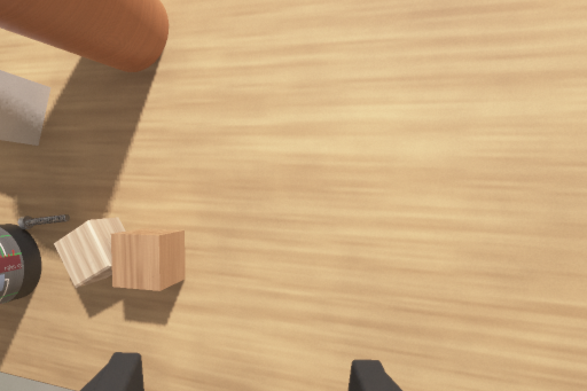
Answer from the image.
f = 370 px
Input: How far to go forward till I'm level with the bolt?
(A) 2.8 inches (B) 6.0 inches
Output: (B) 6.0 inches
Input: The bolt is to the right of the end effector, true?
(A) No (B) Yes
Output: (A) No
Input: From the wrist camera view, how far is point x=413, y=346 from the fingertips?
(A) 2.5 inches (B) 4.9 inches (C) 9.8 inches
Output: (B) 4.9 inches
